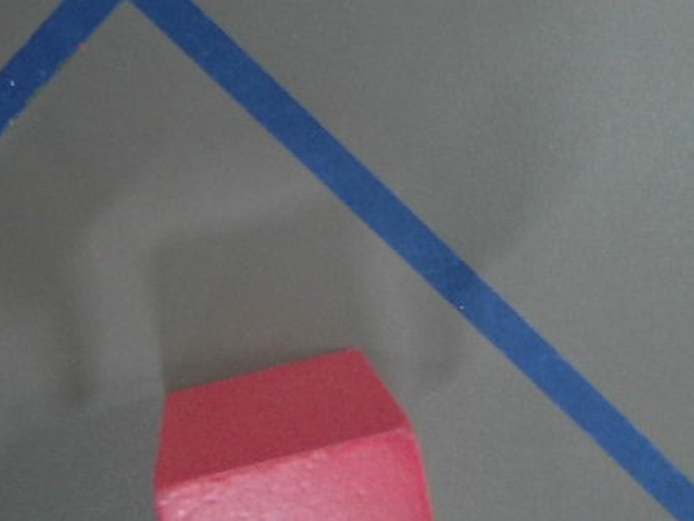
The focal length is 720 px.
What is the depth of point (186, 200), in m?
0.176
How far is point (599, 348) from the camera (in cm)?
18.7
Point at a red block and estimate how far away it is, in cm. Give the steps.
Location: (289, 464)
Opposite edges: (156, 504), (420, 456)
Span in pixels = √((420 − 156)² + (504 − 456)²) = 268 px
Physical span ≈ 5.1 cm
Distance = focal length × physical span ÷ span in pixels = 720 × 5.1 ÷ 268 = 13.7 cm
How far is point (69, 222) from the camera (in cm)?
17.5
